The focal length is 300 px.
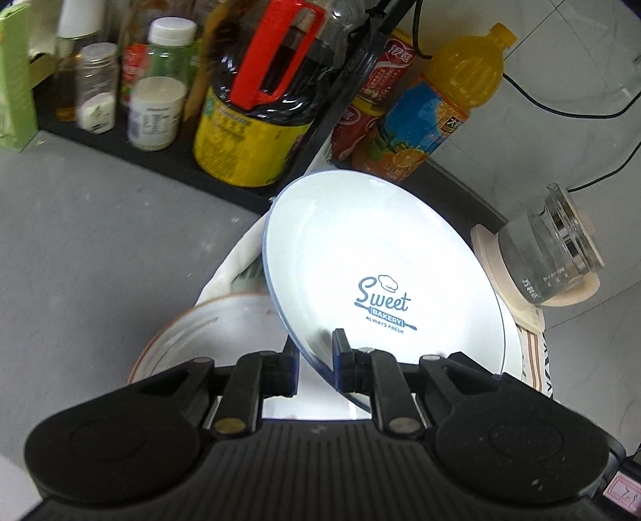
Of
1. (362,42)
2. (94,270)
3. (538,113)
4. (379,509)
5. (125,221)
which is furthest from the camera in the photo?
(538,113)

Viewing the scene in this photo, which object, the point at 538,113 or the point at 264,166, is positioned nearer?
the point at 264,166

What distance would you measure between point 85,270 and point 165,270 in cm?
7.0

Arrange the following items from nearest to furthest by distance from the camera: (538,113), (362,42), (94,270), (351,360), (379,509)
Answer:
(379,509), (351,360), (362,42), (94,270), (538,113)

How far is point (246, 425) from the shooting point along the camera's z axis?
0.059 metres

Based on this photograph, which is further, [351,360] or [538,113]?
[538,113]

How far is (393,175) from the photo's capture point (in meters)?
0.362

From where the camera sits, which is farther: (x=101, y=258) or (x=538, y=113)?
(x=538, y=113)

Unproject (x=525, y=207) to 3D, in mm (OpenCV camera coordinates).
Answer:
(401, -115, 463)

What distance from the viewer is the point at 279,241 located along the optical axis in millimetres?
171

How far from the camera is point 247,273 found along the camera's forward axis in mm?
232

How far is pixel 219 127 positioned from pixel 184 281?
12.5 centimetres

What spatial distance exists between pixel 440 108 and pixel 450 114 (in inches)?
0.55

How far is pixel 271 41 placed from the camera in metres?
0.148

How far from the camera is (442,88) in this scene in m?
0.258

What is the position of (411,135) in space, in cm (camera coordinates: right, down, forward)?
(10.9, -15.3, 31.0)

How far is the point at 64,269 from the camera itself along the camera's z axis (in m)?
0.173

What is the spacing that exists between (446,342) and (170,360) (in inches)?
7.30

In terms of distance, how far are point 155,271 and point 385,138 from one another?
0.947 ft

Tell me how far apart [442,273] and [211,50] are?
26.8cm

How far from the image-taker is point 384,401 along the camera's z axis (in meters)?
0.070

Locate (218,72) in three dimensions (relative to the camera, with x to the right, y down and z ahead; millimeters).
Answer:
(-78, -153, 188)

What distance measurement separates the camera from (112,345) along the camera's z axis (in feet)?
0.565
